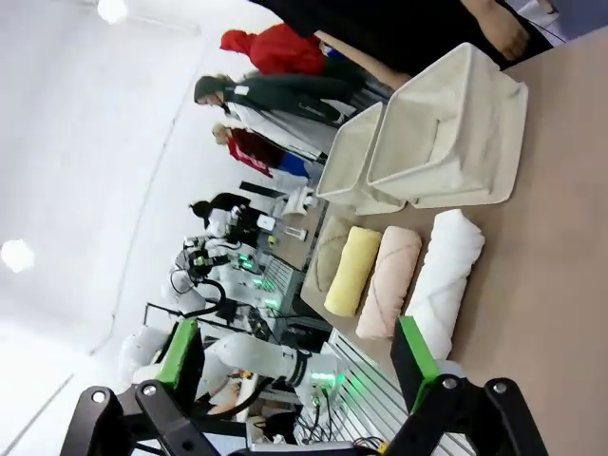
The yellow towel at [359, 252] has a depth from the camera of 77.8 cm.
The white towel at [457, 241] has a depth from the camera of 45.4 cm.
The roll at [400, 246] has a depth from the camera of 61.1 cm.
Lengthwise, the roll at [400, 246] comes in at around 20.7 cm.
